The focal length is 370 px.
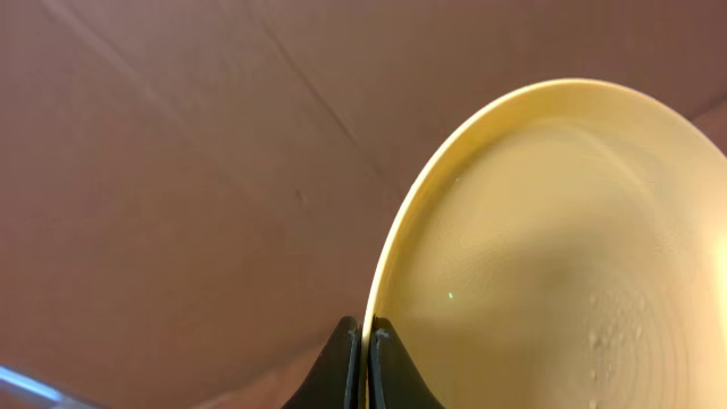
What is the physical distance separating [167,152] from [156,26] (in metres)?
0.139

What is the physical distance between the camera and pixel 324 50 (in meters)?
0.384

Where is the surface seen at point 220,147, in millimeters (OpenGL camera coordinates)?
(-171, 69, -435)

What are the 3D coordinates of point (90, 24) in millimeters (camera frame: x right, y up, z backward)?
(-270, 178, -358)

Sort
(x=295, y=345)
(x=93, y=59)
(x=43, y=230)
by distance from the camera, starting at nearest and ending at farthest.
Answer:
(x=93, y=59), (x=43, y=230), (x=295, y=345)

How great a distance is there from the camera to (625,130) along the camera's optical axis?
130 millimetres

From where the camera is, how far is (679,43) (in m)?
0.409

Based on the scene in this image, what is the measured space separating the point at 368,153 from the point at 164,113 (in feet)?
0.775

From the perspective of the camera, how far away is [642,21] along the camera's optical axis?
1.293 feet

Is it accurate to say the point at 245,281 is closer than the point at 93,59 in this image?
No

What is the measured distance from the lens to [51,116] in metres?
0.404

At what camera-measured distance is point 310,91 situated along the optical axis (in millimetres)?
407

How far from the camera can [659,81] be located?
429mm

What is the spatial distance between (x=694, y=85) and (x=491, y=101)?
0.246 meters

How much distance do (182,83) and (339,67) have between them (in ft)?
0.554

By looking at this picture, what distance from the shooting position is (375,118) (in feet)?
1.409

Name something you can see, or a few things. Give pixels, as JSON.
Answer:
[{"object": "green-rimmed plate", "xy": [545, 250]}]

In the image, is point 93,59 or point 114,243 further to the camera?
point 114,243
